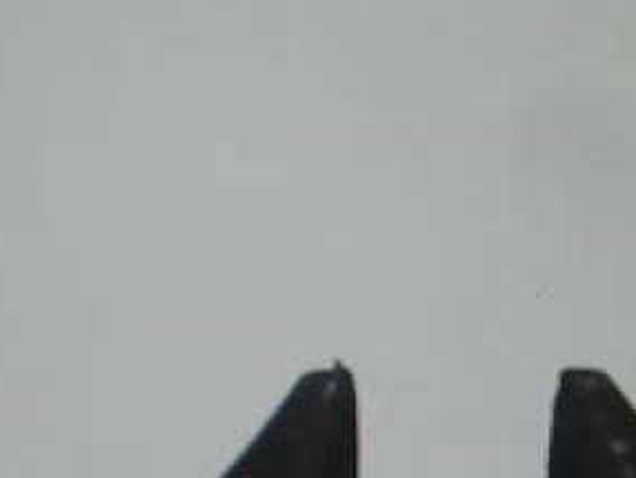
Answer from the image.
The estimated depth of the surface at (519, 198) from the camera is 43.7 centimeters.
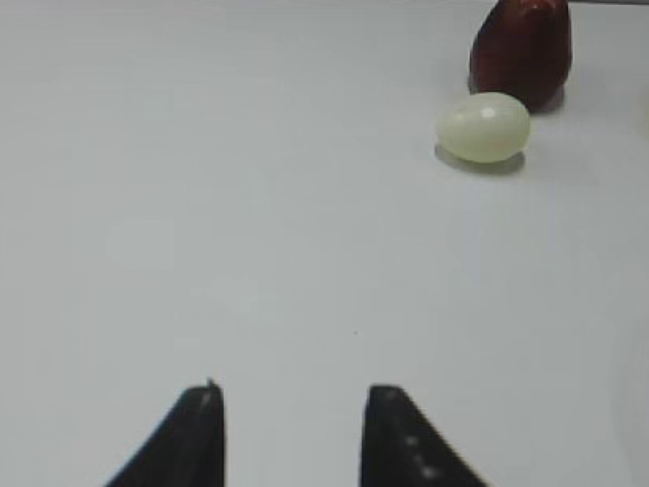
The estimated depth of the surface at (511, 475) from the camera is 36.2 centimeters.
